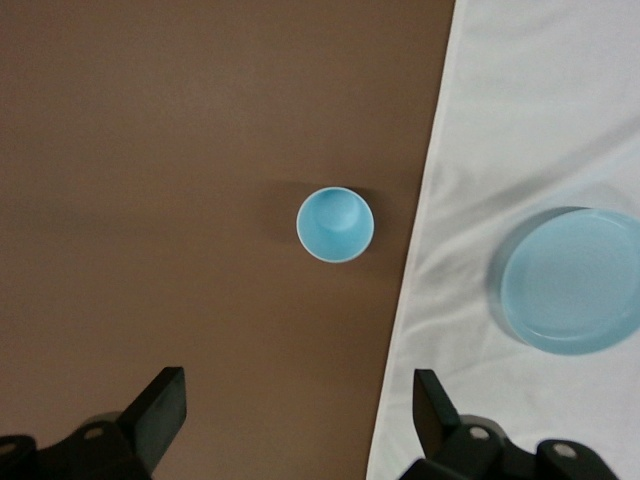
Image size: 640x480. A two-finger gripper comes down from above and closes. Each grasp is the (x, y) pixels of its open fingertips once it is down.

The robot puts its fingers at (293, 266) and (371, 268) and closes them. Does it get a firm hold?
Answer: No

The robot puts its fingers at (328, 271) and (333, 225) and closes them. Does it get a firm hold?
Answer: Yes

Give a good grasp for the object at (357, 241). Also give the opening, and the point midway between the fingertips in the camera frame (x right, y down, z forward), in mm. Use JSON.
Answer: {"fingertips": [[295, 215], [376, 221]], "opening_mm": 90, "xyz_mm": [14, -28, 431]}

